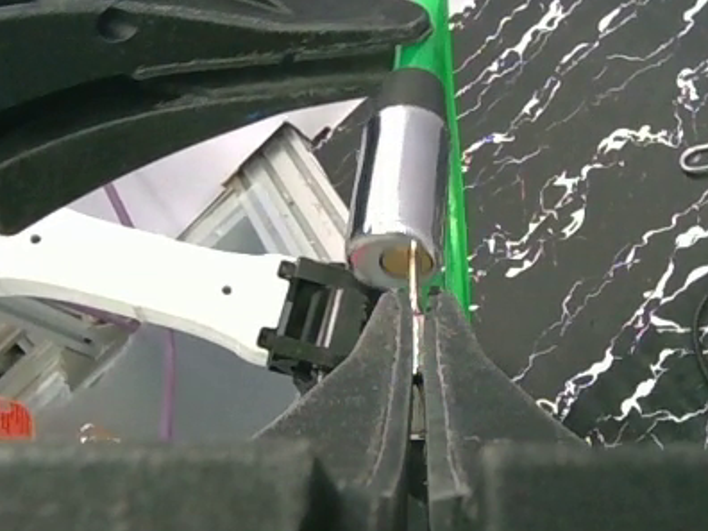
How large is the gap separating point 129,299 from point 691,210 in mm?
382

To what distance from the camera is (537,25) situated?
0.682 meters

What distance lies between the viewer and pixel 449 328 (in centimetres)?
12.0

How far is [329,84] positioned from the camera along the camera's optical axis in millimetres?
209

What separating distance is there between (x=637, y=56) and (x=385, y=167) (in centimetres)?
51.7

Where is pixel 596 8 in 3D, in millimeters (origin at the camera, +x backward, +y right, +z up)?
(-652, 214, 227)

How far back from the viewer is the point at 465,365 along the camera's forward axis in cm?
10.3

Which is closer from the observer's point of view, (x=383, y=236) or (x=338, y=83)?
(x=383, y=236)

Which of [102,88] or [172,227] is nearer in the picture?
[102,88]

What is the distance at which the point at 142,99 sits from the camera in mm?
202

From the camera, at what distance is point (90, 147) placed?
0.199 meters

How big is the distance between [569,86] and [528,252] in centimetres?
15.5

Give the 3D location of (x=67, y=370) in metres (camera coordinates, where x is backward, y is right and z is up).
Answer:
(-0.866, -0.302, -0.110)

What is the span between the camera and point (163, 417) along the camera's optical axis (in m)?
0.753

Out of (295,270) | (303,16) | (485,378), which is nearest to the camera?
(485,378)

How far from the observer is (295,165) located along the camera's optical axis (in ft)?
2.606

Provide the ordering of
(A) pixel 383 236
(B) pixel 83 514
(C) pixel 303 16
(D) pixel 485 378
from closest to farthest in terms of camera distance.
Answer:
(B) pixel 83 514 → (D) pixel 485 378 → (A) pixel 383 236 → (C) pixel 303 16

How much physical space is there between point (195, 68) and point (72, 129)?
33 mm

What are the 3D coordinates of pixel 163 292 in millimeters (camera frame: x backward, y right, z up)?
(-498, -116, -16)

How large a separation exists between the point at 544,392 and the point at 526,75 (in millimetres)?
286

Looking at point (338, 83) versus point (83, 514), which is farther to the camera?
point (338, 83)

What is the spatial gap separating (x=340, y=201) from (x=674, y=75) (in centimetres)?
31.9

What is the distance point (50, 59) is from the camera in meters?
0.181
